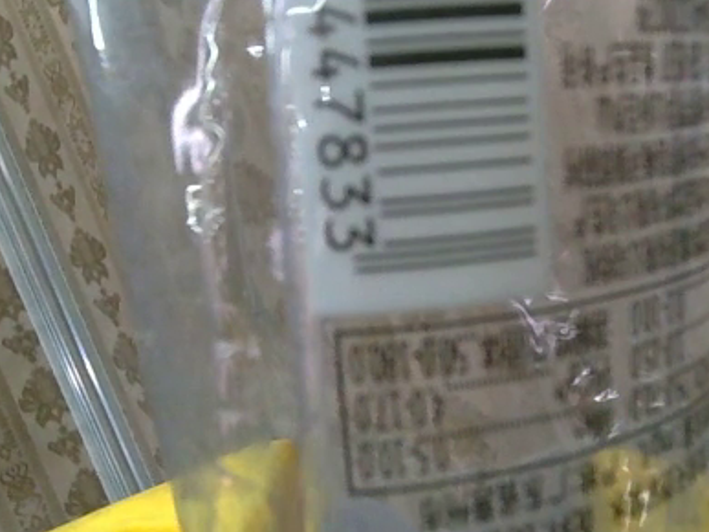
distance from camera to the point at (x=621, y=17) ... 5.7 cm
estimated depth of the point at (x=57, y=72) ... 81.8 cm
the point at (x=654, y=228) camera depth ... 6.1 cm
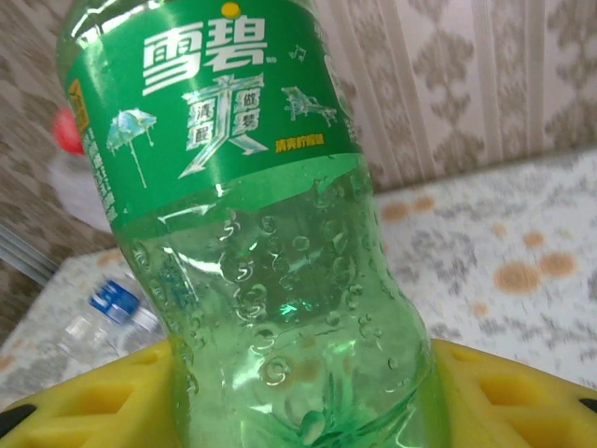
distance from camera to the point at (x=467, y=243) ... 43.3 cm
estimated depth of the point at (x=474, y=239) ... 43.3 cm
the point at (x=573, y=190) camera depth ... 42.1 cm
